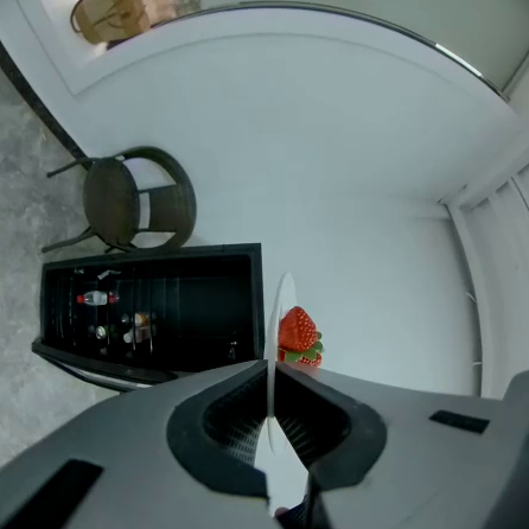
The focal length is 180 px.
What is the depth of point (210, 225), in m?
1.086
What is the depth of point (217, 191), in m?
1.066
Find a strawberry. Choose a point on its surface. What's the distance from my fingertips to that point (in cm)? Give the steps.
Where the fingertips would meet: at (280, 358), depth: about 11.0 cm
Strawberry: at (297, 333), depth: about 13.2 cm
Ahead = object depth - fingertip depth = 13.2 - 11.0 = 2.2 cm
Right of the fingertips: about 1.4 cm
Down from the fingertips: about -0.9 cm
Straight-line distance = sqrt(ahead^2 + right^2 + down^2) = sqrt(2.2^2 + 1.4^2 + (-0.9)^2) = 2.8 cm
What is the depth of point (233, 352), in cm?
50.2
